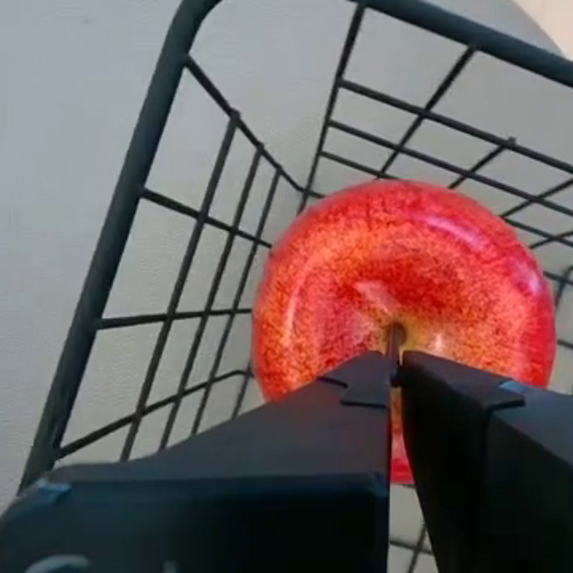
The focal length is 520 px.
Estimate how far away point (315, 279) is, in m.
0.126
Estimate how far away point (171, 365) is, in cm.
23.1
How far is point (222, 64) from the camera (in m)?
0.230
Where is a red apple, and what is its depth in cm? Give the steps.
Location: (397, 255)
Endpoints: (257, 293), (543, 279)
Apparent span = sqrt((543 - 257)^2 + (293 - 279)^2) = 286 px
Real span ≈ 7.3 cm
Depth = focal length * real span / apparent span = 520 * 7.3 / 286 = 13.3 cm
